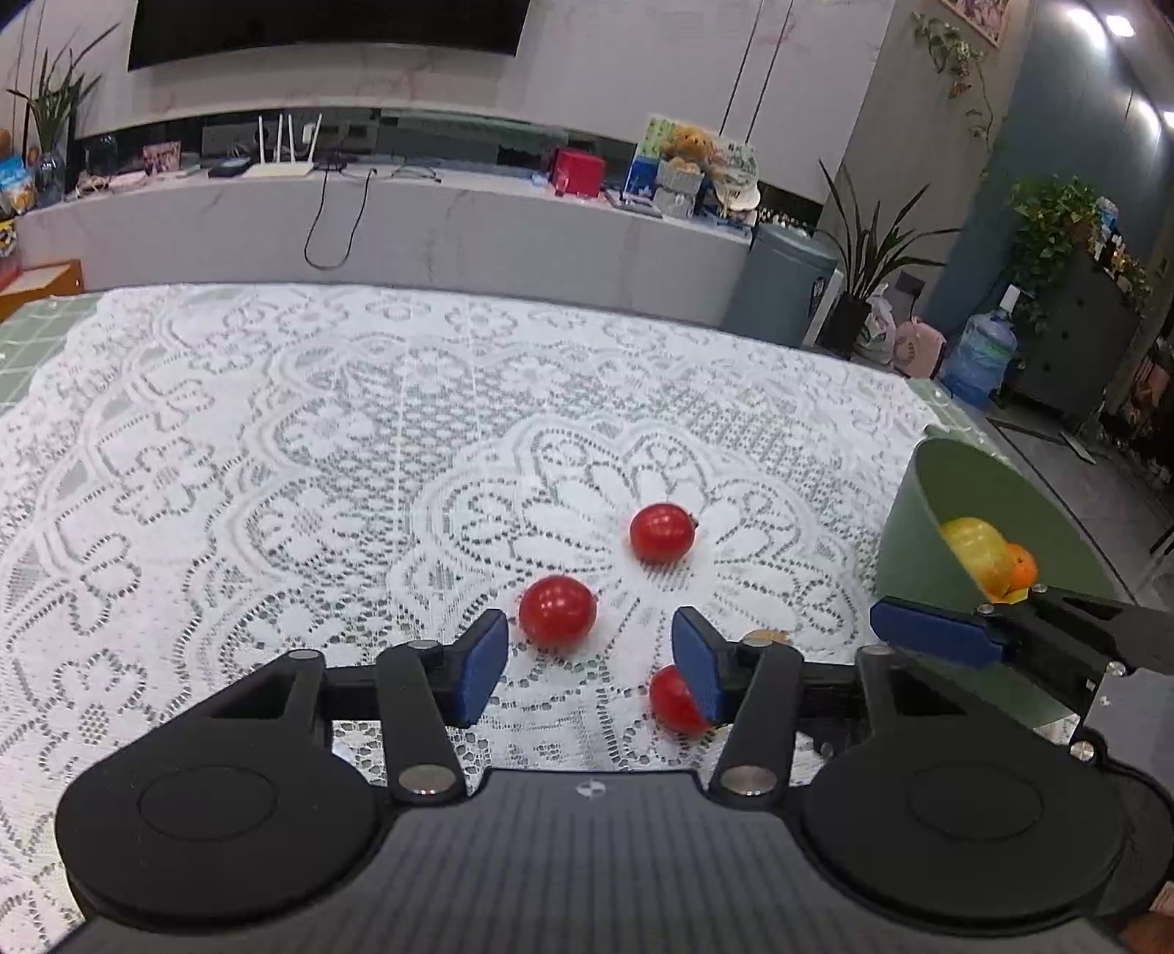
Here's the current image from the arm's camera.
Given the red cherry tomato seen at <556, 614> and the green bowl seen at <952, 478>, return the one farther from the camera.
The green bowl
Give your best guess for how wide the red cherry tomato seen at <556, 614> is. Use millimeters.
31 millimeters
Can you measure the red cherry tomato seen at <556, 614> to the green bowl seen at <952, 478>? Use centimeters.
27 centimeters
